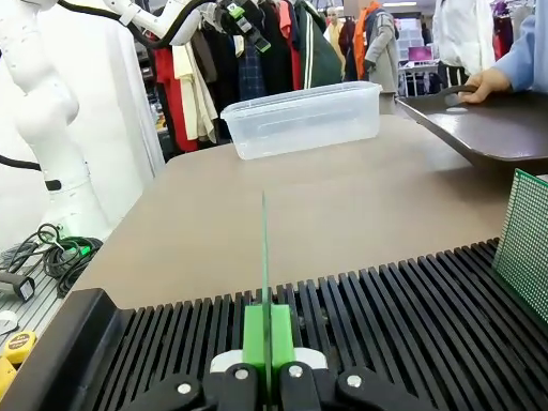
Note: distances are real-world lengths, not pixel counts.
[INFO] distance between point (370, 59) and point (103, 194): 237 cm
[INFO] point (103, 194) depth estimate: 193 cm
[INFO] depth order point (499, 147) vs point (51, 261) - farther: point (51, 261)
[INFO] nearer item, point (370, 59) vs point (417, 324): point (417, 324)
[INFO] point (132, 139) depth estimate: 192 cm
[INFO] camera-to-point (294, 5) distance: 182 cm
